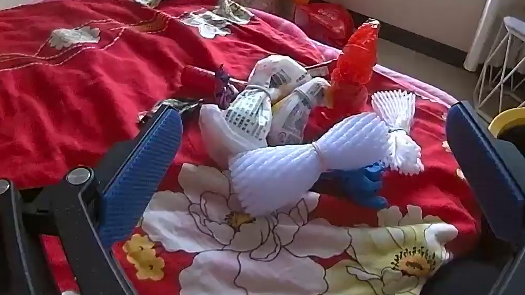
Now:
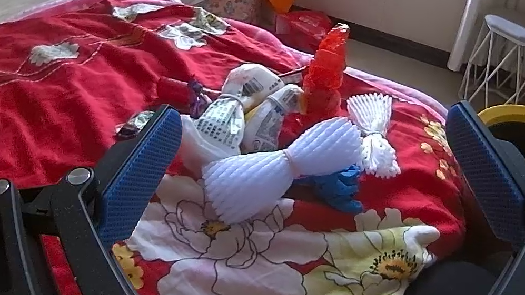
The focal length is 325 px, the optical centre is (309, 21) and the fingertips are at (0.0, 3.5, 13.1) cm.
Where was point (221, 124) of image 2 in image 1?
[250, 115]
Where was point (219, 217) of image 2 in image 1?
[244, 209]
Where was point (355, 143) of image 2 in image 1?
[383, 139]
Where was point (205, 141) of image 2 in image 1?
[233, 132]
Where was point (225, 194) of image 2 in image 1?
[252, 186]
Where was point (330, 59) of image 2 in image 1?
[360, 54]
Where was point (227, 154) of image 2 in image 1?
[254, 146]
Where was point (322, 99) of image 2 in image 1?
[350, 94]
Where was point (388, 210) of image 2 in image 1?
[410, 206]
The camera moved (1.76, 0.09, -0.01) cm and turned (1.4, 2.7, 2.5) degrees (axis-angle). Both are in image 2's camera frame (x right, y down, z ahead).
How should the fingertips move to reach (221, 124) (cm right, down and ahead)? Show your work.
Same point in image 1: (250, 115)
Lens distortion: too large to triangulate
Depth by eye: about 28.9 cm
Right of the camera: about -8.3 cm
Down from the camera: about 9.8 cm
Offset = (right, down, depth) - fingertips = (-8.3, 9.8, 28.9) - (0.0, 3.5, 13.1) = (-8.3, 6.3, 15.8) cm
Would the fingertips close on that exact spot? no
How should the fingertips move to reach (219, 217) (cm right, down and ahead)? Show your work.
Same point in image 1: (244, 209)
Lens distortion: too large to triangulate
Depth by eye: about 22.7 cm
Right of the camera: about -7.5 cm
Down from the camera: about 16.4 cm
Offset = (right, down, depth) - fingertips = (-7.5, 16.4, 22.7) - (0.0, 3.5, 13.1) = (-7.5, 12.9, 9.6) cm
Would the fingertips close on that exact spot? no
